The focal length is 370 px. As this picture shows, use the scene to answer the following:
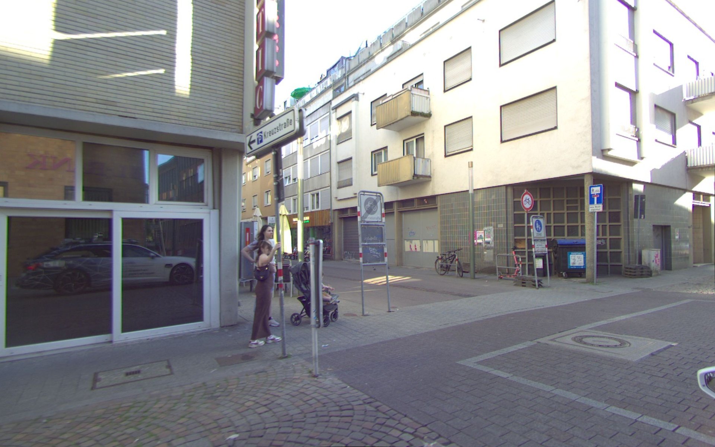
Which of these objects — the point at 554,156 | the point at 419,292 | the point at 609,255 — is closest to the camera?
the point at 419,292

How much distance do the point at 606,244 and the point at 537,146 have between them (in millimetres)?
4781

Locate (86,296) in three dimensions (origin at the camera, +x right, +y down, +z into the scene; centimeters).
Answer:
(-407, 101, 546)

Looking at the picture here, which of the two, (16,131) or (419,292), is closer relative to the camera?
(16,131)

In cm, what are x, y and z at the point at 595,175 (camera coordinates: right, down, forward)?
(854, -178, 1330)

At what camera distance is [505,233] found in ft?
50.2

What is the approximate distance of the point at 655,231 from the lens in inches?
652

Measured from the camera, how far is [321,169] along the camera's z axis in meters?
29.0

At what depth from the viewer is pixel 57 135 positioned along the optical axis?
529 cm

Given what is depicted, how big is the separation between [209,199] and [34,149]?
11.9 meters

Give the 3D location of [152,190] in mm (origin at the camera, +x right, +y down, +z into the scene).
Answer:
(-3434, -563, 6056)

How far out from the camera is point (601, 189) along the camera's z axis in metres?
14.6

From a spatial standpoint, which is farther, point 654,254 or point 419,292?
point 654,254

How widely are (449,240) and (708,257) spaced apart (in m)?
14.4

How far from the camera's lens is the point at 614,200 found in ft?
47.7

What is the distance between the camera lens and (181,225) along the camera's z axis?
625 cm

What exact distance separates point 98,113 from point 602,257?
16539 mm

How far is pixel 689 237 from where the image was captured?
1990cm

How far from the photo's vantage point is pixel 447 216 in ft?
58.7

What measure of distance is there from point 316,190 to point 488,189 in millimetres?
16955

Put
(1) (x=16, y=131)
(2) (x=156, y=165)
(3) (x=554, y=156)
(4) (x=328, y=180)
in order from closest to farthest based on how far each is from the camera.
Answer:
(1) (x=16, y=131) < (2) (x=156, y=165) < (3) (x=554, y=156) < (4) (x=328, y=180)

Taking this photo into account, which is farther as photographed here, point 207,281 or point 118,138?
point 207,281

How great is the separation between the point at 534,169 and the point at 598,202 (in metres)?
2.69
